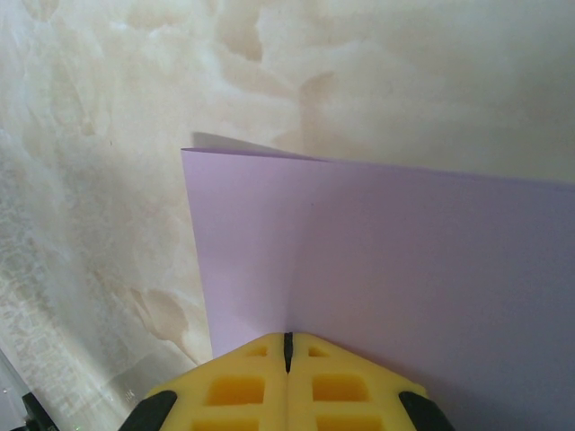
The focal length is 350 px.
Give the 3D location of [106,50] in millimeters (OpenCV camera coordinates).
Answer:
(-56, -52, 109)

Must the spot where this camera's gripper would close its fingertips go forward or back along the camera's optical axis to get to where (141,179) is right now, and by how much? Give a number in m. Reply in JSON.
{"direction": "forward", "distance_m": 0.025}

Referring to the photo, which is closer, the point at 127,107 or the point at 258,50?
the point at 258,50

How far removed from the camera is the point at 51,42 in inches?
5.11

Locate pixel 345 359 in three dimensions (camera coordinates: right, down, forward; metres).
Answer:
(0.012, 0.030, 0.075)

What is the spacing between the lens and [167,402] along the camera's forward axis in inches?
2.36

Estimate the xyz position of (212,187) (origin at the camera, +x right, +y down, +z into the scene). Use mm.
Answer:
(-20, -9, 94)

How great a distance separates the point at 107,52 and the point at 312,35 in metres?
0.077

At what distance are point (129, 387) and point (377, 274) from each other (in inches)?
7.08

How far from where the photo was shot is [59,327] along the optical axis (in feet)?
0.828

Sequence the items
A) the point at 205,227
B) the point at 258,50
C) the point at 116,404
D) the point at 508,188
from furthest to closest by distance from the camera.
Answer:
the point at 116,404, the point at 205,227, the point at 258,50, the point at 508,188

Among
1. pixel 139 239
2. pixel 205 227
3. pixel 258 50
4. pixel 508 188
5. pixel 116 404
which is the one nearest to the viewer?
pixel 508 188

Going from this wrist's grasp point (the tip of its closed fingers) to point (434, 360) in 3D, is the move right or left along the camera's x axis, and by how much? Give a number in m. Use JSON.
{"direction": "right", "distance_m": 0.028}

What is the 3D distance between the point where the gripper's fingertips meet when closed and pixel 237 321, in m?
0.020

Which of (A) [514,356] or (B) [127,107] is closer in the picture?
(A) [514,356]

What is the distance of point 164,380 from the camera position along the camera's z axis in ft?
0.520

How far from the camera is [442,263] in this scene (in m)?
0.063

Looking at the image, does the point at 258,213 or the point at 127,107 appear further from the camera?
the point at 127,107

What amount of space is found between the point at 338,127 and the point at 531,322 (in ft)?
0.153

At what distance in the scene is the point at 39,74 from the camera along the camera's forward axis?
0.145 metres

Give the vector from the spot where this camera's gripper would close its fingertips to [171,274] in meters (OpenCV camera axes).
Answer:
(-0.042, -0.016, 0.032)

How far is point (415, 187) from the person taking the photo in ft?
0.202

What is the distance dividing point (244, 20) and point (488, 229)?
6.2cm

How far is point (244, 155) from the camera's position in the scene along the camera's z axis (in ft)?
0.275

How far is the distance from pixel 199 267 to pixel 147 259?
0.115 feet

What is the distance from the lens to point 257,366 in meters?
0.072

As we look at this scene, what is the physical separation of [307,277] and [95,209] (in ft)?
0.363
